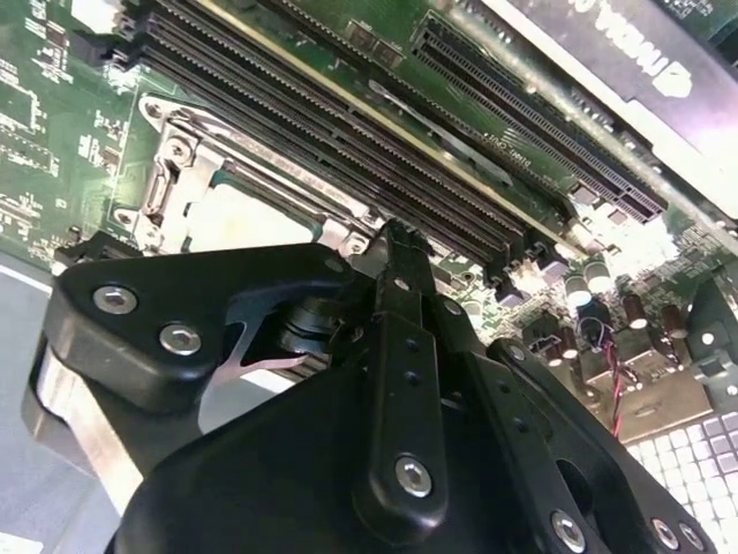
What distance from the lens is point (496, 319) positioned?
193mm

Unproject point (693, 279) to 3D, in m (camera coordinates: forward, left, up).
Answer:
(0.163, -0.118, -0.002)

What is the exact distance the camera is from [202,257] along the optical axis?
9.0 centimetres

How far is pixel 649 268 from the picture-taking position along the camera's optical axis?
16.3 cm

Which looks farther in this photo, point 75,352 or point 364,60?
point 364,60

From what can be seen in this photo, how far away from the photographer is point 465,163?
140 millimetres

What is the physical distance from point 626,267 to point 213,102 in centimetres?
15.2

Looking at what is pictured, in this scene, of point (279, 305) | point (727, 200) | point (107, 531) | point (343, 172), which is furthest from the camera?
point (107, 531)

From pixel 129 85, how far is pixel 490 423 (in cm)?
14.4

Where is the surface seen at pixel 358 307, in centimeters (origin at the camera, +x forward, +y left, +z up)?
(11.4, 0.2, -0.8)

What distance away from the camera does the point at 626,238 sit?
15.5 cm

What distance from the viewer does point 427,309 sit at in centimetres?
12.0

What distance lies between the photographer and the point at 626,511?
0.260 ft

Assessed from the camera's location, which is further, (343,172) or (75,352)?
(343,172)

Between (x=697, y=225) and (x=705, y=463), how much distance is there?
8.1cm

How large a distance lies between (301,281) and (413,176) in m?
0.064

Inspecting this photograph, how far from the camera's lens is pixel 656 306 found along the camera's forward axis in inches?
6.84

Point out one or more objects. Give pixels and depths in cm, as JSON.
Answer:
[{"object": "cpu", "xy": [248, 212], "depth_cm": 16.3}]
